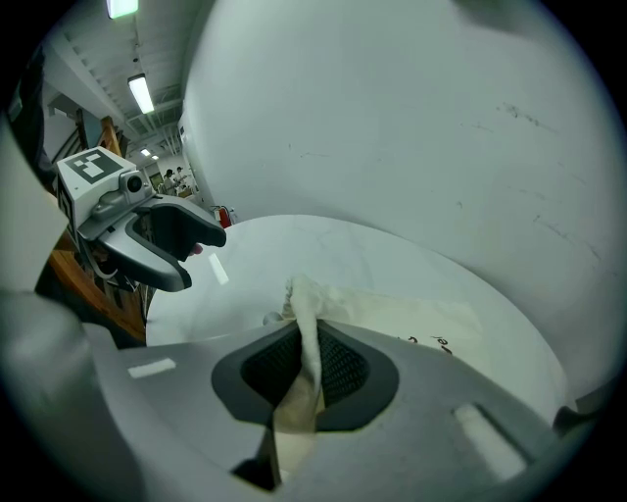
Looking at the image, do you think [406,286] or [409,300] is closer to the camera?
[409,300]

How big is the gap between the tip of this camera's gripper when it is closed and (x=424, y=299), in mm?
224

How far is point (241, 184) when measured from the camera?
0.952 m

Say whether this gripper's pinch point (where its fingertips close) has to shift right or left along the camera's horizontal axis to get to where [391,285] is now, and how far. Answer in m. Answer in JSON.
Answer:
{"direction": "right", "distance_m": 0.149}

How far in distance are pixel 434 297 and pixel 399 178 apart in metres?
0.244

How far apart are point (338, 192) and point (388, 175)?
6.19 inches

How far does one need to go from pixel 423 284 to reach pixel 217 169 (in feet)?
6.015

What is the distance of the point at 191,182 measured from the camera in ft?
10.476

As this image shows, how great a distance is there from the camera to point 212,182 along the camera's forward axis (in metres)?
1.794

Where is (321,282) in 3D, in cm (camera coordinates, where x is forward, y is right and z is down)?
(26.8, 1.8, 6.3)

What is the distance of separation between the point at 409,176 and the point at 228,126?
102.1cm

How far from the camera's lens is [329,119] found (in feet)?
0.987

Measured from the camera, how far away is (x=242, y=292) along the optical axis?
0.271 meters

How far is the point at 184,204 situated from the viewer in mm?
142

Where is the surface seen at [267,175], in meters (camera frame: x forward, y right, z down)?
(0.639, -0.207, -0.348)

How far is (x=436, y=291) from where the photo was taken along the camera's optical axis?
8.42 inches

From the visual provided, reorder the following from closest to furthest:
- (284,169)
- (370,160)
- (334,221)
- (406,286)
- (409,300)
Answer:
(409,300) < (406,286) < (370,160) < (334,221) < (284,169)

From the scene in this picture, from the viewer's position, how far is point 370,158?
292 millimetres

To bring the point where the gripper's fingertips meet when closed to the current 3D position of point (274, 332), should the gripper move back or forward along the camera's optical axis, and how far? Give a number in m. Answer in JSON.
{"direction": "back", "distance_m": 0.026}

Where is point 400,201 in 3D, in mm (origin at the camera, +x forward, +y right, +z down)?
(296, 199, -107)

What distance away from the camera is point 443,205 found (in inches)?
8.98

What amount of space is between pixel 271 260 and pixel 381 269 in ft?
0.780

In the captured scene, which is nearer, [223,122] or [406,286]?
[406,286]

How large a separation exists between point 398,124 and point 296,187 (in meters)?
0.402

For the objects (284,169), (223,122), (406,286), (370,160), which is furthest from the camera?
(223,122)

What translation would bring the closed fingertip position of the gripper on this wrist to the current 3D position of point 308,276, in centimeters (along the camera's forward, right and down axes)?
(18.0, -0.1, 0.0)

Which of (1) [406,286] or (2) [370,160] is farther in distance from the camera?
(2) [370,160]
